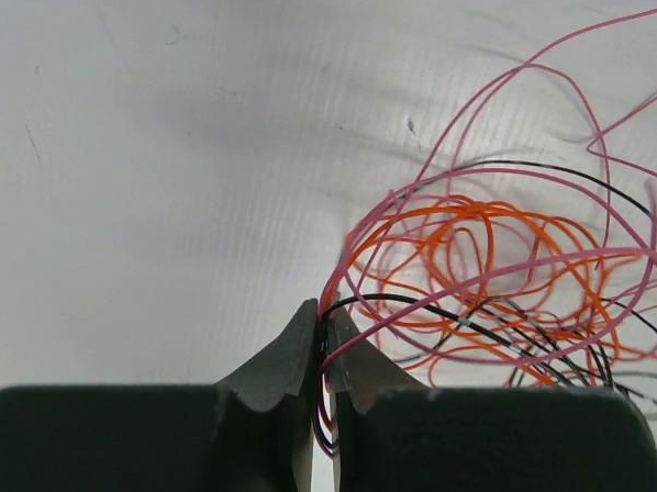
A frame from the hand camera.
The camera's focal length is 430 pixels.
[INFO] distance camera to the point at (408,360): 248 millimetres
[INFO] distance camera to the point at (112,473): 29 millimetres
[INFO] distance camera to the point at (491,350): 240 millimetres
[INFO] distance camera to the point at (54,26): 190 millimetres
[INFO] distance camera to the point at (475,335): 237 millimetres
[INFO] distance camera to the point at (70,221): 224 millimetres
